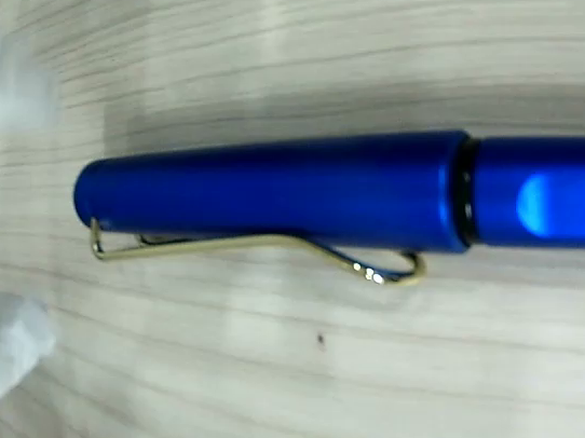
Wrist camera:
How far does the camera sit from the spot at pixel (532, 97) (millimeters)?
66 mm
Quick one: depth of the spot at pixel (522, 384) (millimeters)?
70 mm
Work out how far the spot at pixel (359, 10) is from the camera's viewpoint. [millimeters]
78 mm
Please tell me the depth of the spot at pixel (571, 342) as seen from the camera. [millimeters]
65 mm
Estimate the distance from the camera to the spot at pixel (582, 367). [millimeters]
65 mm
At what distance from the camera does the spot at pixel (395, 343) appear (millimeters)?
78 mm
Guess how far the spot at pixel (575, 313) is from the lens. [millimeters]
65 mm
The spot at pixel (395, 343) is how far from the spot at pixel (571, 342) (millimeters)?
23 mm
